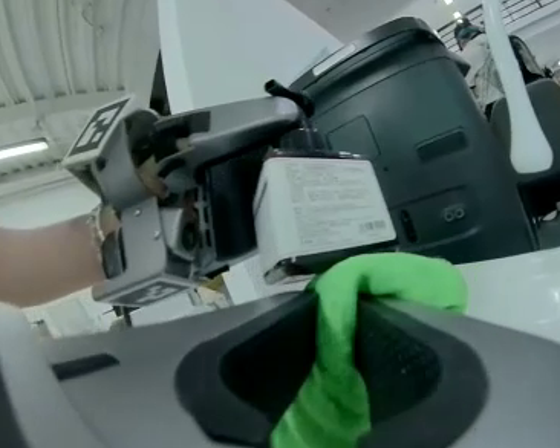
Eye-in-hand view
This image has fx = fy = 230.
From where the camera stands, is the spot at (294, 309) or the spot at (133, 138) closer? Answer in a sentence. Between the spot at (294, 309) and the spot at (133, 138), the one closer to the camera is the spot at (294, 309).
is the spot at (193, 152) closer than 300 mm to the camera Yes.
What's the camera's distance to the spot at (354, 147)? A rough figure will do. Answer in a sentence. From where the picture was taken, the spot at (354, 147) is about 550 mm away.
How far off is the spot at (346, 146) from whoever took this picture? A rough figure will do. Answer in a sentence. From the lens, the spot at (346, 146) is about 564 mm away.
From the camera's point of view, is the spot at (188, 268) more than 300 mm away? No.
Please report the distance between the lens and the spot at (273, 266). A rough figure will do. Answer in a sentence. The spot at (273, 266) is at a depth of 108 mm.
